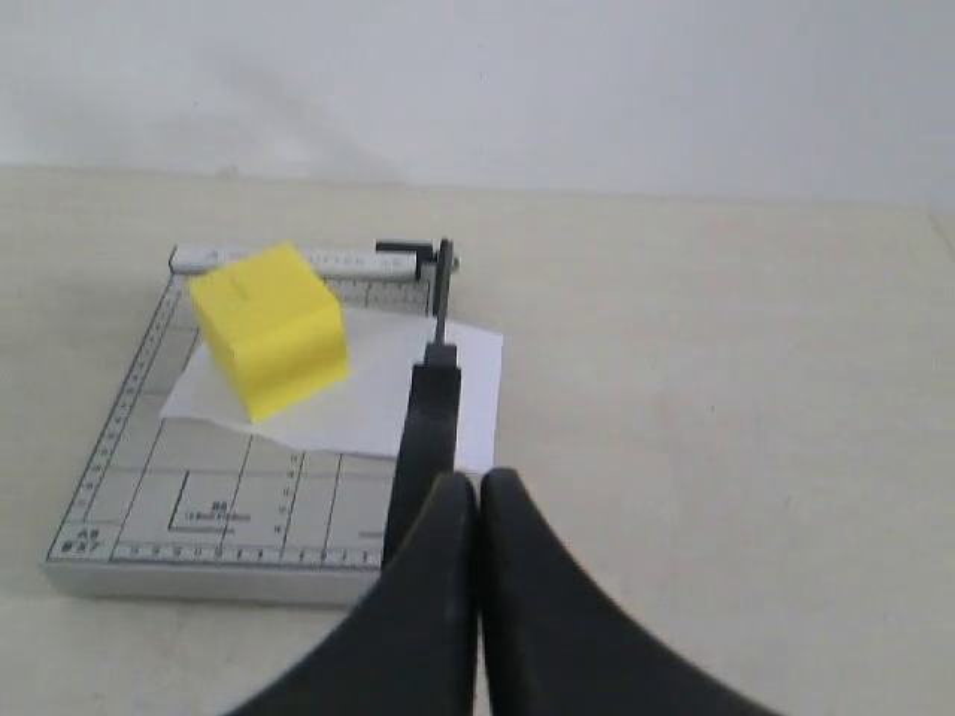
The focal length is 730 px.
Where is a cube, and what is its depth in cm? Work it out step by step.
Pixel: (273, 325)
Edge pixels: (241, 260), (309, 397)
Apparent span = √((309 - 241)² + (397 - 260)²) = 153 px
Actual span ≈ 8.5 cm
Depth = focal length × actual span / apparent span = 730 × 8.5 / 153 = 40.6 cm
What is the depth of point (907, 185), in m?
0.602
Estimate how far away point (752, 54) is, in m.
0.521
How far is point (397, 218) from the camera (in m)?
0.593
